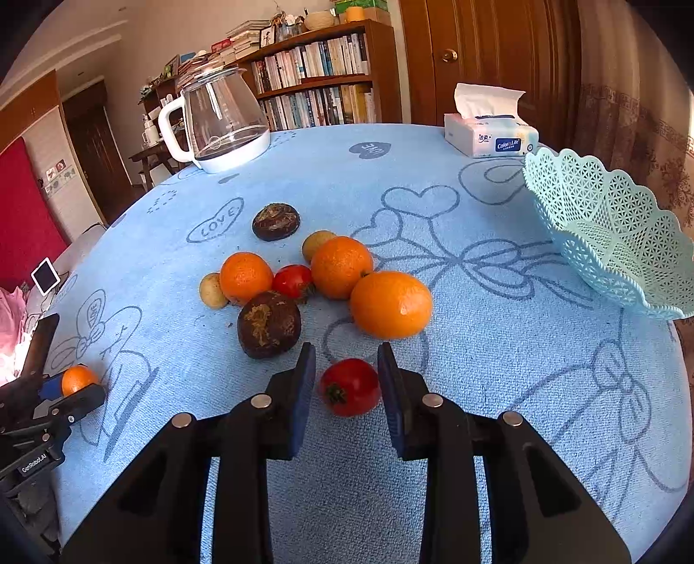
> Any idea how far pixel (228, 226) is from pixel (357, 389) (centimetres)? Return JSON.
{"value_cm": 22}
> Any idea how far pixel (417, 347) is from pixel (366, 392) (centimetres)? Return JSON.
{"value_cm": 4}
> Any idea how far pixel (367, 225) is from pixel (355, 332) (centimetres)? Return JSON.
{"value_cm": 10}
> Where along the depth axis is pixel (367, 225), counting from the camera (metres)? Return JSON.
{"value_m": 0.22}
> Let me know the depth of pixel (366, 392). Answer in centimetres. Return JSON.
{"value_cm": 11}
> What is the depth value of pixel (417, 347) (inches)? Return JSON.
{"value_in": 6}
